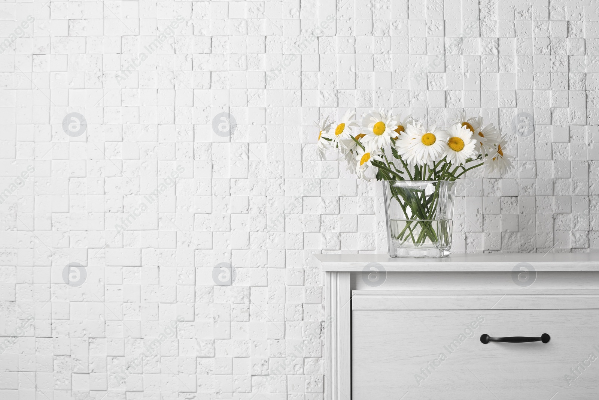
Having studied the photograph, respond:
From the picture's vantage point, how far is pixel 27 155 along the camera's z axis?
4.42 ft

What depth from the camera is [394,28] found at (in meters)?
1.34

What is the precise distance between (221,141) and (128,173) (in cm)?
32

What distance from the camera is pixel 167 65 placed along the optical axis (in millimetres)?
1342

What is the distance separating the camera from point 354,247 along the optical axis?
132 cm

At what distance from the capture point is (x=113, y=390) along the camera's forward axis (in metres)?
1.31

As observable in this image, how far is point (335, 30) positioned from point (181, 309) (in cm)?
104

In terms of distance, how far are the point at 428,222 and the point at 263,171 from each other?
1.82ft

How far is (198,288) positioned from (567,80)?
1.39 metres

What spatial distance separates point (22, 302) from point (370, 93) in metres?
1.32

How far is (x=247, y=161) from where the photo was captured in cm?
133

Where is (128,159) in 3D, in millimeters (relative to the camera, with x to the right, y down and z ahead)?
(-561, -131, 1338)

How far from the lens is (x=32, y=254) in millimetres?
1335

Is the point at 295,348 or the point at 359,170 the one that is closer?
the point at 359,170

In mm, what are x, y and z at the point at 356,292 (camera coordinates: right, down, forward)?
(137, 223, 978)

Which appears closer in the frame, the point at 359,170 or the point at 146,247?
the point at 359,170

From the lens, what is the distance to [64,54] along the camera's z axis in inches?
53.2

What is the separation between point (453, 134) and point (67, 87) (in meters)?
1.22

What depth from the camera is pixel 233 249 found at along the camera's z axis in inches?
52.1

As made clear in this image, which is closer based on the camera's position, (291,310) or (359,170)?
(359,170)

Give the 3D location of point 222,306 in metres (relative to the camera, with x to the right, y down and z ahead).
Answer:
(-0.25, 0.34, 1.32)
